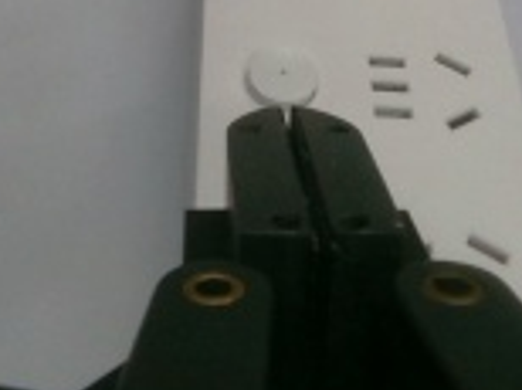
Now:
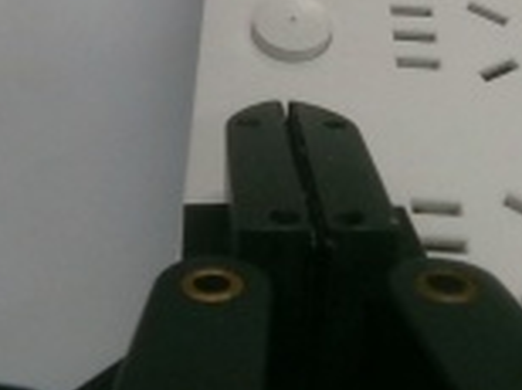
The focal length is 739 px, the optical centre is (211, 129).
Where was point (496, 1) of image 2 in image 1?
[460, 52]
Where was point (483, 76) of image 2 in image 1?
[449, 125]
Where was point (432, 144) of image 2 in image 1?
[406, 188]
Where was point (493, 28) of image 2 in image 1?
[457, 79]
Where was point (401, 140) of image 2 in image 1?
hidden
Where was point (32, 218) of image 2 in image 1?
[41, 245]
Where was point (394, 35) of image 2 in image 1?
[372, 86]
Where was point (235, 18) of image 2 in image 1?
[230, 66]
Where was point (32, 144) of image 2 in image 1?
[37, 173]
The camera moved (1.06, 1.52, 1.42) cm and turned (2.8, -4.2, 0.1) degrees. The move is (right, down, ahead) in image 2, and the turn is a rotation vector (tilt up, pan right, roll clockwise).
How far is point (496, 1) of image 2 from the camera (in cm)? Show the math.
Same point in image 1: (460, 52)
Lens distortion: small
With the camera's turn undone = (460, 52) rotated by (-2.8, 4.2, -0.1) degrees = (521, 86)
Parallax in y = 86 - 1 = 85 px
Pixels from centre = 86 - 129 = -43 px
Depth = (focal length · move down - pixels from centre · move ahead) / parallax = (739 · 1.52 - (-43) · 1.42) / 85 = (1123.28 - (-61.06)) / 85 = 1184.34 / 85 = 13.9 cm
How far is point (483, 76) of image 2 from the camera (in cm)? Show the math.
Same point in image 1: (449, 125)
Lens distortion: small
With the camera's turn undone = (449, 125) rotated by (-2.8, 4.2, -0.1) degrees = (511, 161)
Parallax in y = 161 - 76 = 85 px
Pixels from centre = 161 - 129 = 32 px
Depth = (focal length · move down - pixels from centre · move ahead) / parallax = (739 · 1.52 - 32 · 1.42) / 85 = (1123.28 - 45.44) / 85 = 1077.84 / 85 = 12.7 cm
